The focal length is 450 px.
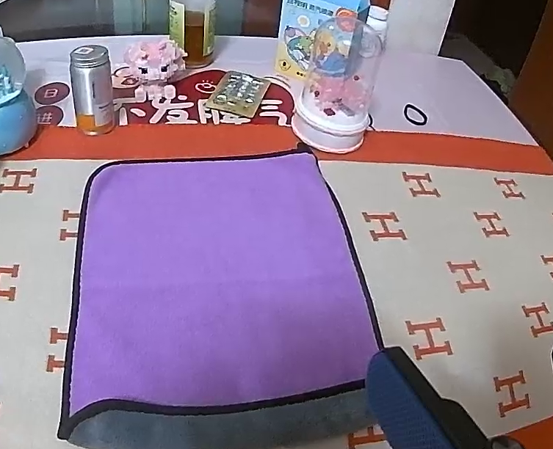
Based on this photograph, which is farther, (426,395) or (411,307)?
(411,307)

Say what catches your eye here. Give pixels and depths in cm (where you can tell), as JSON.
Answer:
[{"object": "bottle", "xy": [191, 10], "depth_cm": 62.5}, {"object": "can", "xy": [92, 91], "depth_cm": 50.7}, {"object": "purple towel", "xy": [217, 285], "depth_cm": 43.1}, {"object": "blue box", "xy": [321, 12]}, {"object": "table", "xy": [510, 256], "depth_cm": 54.3}, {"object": "domed toy", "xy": [334, 95], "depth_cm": 56.3}]

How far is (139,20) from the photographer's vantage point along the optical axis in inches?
31.77

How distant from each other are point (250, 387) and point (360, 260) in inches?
7.65

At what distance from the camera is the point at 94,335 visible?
1.213ft

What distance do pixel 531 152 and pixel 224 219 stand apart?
59.9 cm

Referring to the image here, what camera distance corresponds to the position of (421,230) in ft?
1.77

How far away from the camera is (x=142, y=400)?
1.117ft

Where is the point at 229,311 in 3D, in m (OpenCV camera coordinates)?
(-0.043, 0.081, 0.416)

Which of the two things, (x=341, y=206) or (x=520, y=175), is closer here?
(x=341, y=206)

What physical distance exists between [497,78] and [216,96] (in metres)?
2.64

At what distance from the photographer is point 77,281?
40.1 centimetres

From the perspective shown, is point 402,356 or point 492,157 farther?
point 492,157

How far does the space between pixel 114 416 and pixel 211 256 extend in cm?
19.4

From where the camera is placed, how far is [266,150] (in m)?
0.59

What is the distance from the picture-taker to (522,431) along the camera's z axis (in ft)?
1.26

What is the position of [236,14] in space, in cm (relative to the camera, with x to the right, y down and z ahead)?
(-6.7, -42.7, 85.1)

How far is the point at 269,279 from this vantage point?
44.8 centimetres
